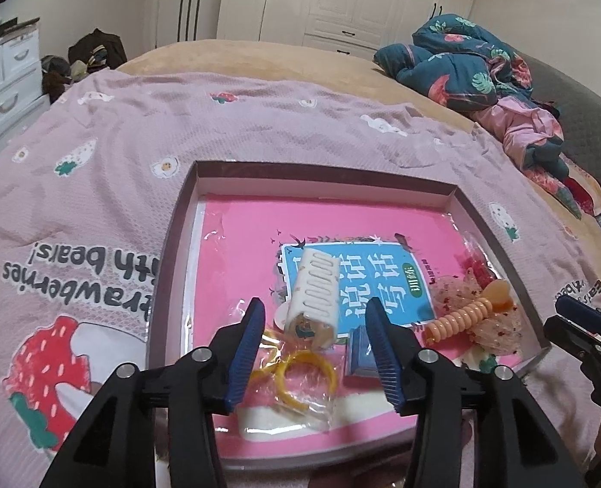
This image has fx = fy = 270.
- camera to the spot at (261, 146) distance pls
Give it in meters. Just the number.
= 0.313
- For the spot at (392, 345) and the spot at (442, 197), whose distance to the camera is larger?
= spot at (442, 197)
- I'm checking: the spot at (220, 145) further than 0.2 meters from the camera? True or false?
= true
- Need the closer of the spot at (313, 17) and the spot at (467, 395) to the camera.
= spot at (467, 395)
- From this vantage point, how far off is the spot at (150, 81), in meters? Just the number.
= 0.424
